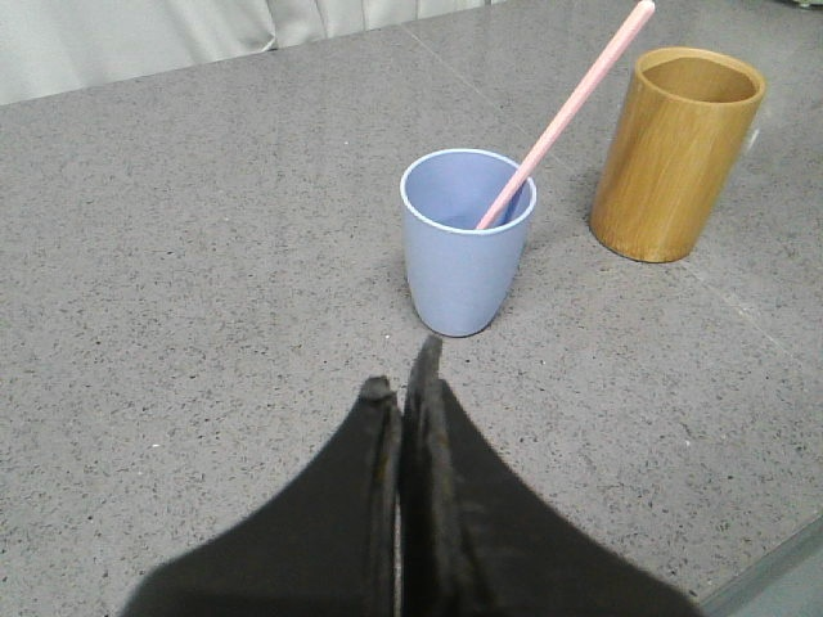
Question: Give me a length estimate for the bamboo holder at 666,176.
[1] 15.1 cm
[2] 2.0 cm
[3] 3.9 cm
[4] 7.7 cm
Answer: 1

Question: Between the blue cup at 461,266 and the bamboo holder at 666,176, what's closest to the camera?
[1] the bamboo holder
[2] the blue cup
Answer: 2

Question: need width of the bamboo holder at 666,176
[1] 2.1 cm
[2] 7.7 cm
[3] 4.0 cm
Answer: 2

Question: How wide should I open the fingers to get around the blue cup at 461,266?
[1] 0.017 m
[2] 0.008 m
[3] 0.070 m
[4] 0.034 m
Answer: 3

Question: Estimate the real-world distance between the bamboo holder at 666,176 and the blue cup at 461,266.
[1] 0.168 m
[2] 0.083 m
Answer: 1

